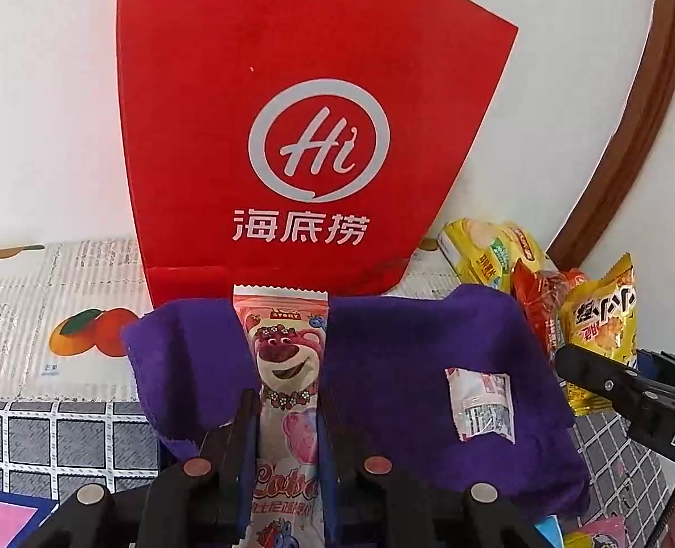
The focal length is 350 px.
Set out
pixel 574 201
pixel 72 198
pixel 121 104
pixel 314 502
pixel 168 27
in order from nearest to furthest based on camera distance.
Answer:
1. pixel 314 502
2. pixel 168 27
3. pixel 121 104
4. pixel 72 198
5. pixel 574 201

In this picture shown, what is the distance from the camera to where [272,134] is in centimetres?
18.0

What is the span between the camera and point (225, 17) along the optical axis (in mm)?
124

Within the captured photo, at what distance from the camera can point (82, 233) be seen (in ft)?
0.94

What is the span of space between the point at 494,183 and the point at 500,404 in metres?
0.30

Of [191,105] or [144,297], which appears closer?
[191,105]

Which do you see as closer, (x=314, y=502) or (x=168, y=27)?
(x=314, y=502)

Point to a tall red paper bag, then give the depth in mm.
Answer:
(291, 143), 187 mm

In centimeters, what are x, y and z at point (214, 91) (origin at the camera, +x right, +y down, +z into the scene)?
(-5.8, -9.4, 15.1)

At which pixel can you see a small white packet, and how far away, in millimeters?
(482, 405), 258 millimeters

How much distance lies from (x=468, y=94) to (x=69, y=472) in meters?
0.35

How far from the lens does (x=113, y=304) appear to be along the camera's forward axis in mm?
251

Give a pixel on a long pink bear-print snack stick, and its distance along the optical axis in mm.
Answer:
(285, 371), 106 mm

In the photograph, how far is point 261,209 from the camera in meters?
0.22

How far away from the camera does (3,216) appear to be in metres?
0.23

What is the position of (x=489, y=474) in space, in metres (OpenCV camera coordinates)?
(0.129, 0.155, 0.231)

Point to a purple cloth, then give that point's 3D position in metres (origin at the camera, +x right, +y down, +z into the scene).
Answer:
(405,371), at (0.057, 0.078, 0.276)

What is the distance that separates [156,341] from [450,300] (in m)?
0.25

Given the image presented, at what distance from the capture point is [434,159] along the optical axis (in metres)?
0.22

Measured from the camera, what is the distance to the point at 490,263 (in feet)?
1.20

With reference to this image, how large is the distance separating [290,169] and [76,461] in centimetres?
23.1
